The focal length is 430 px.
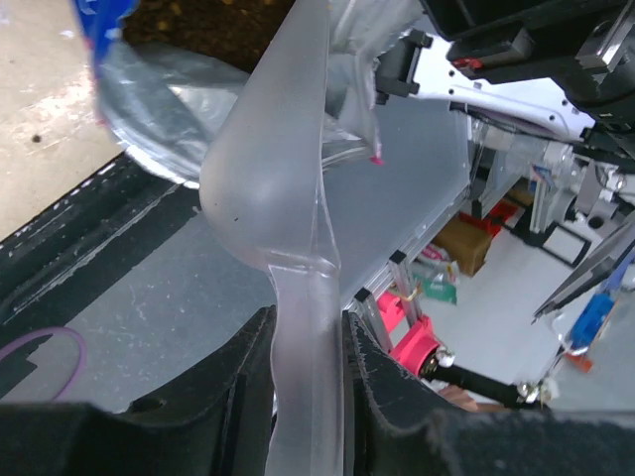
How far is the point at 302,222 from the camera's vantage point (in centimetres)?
12.9

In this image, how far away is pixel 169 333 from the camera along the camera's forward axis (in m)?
0.57

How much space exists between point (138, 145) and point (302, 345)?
0.15 m

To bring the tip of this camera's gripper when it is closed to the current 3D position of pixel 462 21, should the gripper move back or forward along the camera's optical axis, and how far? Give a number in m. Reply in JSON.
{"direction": "forward", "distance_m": 0.050}

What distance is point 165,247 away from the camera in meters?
0.51

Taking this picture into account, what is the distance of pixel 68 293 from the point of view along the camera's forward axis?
1.482ft

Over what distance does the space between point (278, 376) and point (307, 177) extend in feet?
0.19

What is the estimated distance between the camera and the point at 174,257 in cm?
52.4

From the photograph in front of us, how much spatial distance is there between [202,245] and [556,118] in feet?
1.42

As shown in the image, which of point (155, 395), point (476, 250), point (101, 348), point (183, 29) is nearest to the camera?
point (155, 395)

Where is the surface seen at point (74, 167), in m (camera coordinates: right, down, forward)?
(-0.231, -0.067, 0.412)

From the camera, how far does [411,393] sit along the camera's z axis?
76 millimetres

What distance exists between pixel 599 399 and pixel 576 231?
44.25 inches

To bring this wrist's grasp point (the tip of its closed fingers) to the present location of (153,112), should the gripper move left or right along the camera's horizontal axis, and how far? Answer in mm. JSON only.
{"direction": "left", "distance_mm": 85}

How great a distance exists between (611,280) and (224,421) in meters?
3.36

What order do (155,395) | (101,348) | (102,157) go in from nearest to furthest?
(155,395) → (102,157) → (101,348)

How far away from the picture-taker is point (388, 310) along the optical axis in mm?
976

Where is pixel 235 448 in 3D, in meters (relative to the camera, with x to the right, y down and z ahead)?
(-0.015, 0.038, 0.077)

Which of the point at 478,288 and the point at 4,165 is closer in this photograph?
the point at 4,165

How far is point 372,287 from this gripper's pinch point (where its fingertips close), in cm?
75.7

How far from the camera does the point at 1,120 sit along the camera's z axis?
1.176 feet

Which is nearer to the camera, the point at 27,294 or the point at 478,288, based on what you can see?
the point at 27,294

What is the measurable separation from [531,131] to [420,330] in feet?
2.22

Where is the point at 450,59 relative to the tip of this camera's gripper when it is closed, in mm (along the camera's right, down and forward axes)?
(69, -114, 61)

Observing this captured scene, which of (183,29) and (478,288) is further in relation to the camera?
(478,288)

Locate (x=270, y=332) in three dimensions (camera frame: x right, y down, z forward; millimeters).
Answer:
(-13, 27, 121)

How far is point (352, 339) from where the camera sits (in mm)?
108
